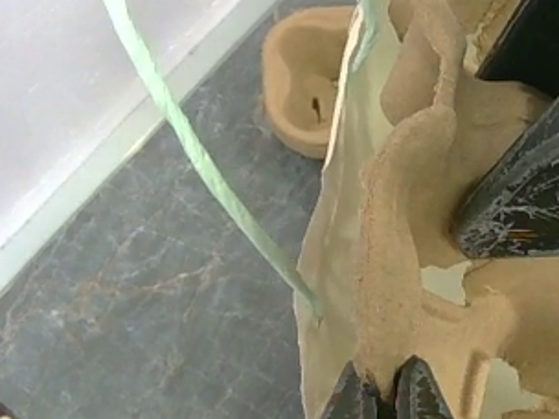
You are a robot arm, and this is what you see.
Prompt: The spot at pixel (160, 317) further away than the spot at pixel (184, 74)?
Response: No

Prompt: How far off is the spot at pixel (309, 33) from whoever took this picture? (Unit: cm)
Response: About 49.6 centimetres

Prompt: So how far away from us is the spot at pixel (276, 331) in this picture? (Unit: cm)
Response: About 46.6 centimetres

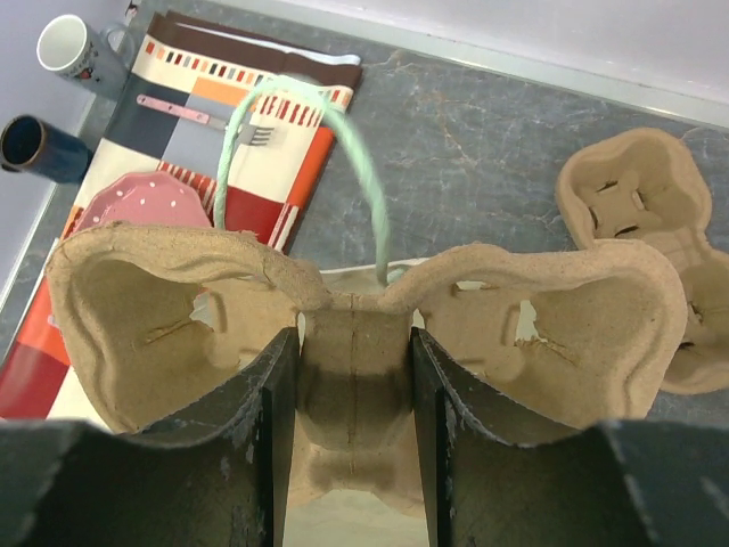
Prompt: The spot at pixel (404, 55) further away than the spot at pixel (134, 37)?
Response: No

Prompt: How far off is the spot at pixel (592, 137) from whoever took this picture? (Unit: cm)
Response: About 43.3 centimetres

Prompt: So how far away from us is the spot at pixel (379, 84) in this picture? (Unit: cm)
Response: About 49.5 centimetres

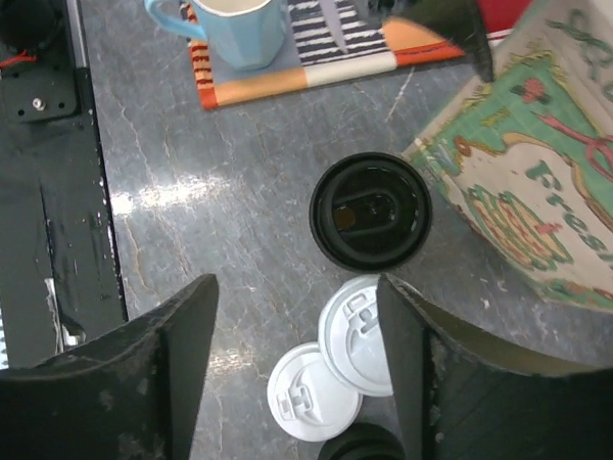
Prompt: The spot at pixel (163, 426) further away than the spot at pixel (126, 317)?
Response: No

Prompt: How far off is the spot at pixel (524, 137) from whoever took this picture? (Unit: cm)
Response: About 22.8 centimetres

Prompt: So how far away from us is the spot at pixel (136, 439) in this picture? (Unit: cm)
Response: About 7.7 centimetres

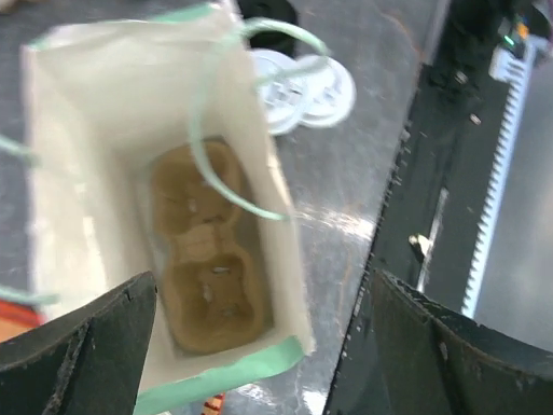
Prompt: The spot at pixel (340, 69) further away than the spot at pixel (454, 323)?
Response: Yes

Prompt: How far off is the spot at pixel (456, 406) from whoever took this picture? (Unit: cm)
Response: About 8.0 centimetres

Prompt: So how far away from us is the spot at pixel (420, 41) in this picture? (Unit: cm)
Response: About 54.2 centimetres

